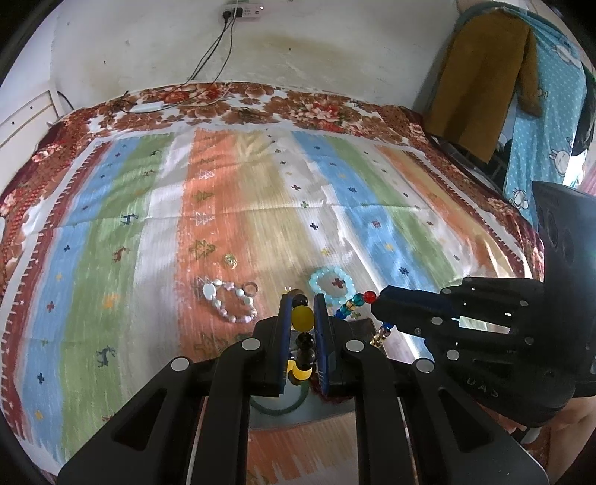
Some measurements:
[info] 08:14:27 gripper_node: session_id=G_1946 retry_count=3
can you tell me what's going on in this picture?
a black gripper is reaching over a striped, colourful cloth with several beaded bracelets on it, and clothes are hanging by the wall at the back.
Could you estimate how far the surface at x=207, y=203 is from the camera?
around 39.3 cm
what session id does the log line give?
G_1946
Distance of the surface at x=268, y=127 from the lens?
around 69.1 cm
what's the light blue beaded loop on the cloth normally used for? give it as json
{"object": "light blue beaded bracelet", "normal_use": "worn around the wrist as jewellery"}
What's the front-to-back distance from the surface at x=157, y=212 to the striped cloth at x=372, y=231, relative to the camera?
around 9.2 cm
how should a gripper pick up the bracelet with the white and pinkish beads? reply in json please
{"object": "bracelet with white and pinkish beads", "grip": "pinch a few beads gently from both sides", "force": "light", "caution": "lift slowly and don't tug, so the string doesn't snap or catch the cloth"}
